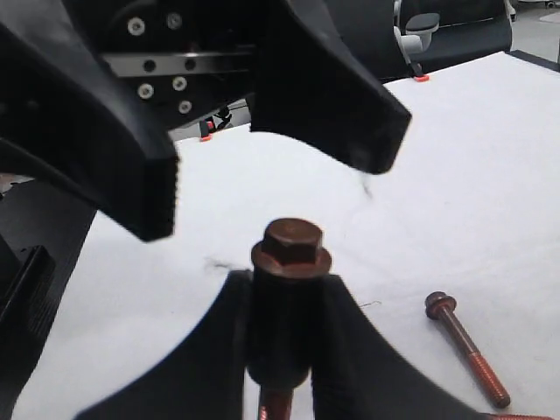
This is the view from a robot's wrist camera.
point (519, 65) further from lens than the bolt @ (290, 249)
True or false? true
the black sleeve @ (280, 346) further from lens than point (14, 15)
True or false? true
point (210, 351) further from lens than point (166, 283)
True or false? false
point (304, 43) further from lens than point (58, 381)
True or false? false
how far the black sleeve @ (280, 346) from point (166, 283)
Measure in centimetres. 28.1
Judging from the image, how far is point (519, 65) from the bolt @ (290, 249) (centimetres)? 61.3
